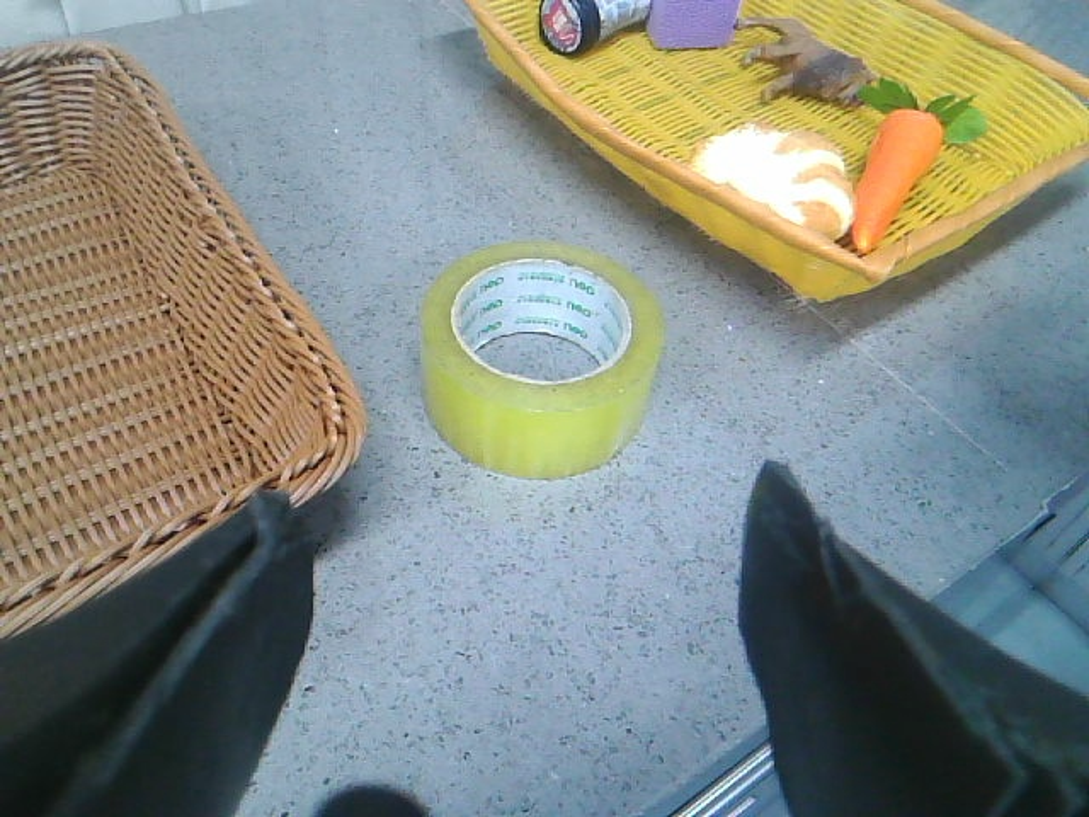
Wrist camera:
Assess: is the tape at pixel [519, 426] narrow enough for a finger spread of 0.24 metres?
A: Yes B: No
-> A
Imagine someone sliding the carrot at pixel [909, 140] over to the brown basket at pixel [176, 383]. Right or left, in the image?
A: left B: right
-> A
To end up at the purple block at pixel [689, 29], should the brown basket at pixel [176, 383] be nudged left or right?
A: right B: left
-> A
Would a robot that picked up the purple block at pixel [689, 29] and carried it to the brown basket at pixel [176, 383] need to move it farther from the camera or closer to the camera?
A: farther B: closer
-> B
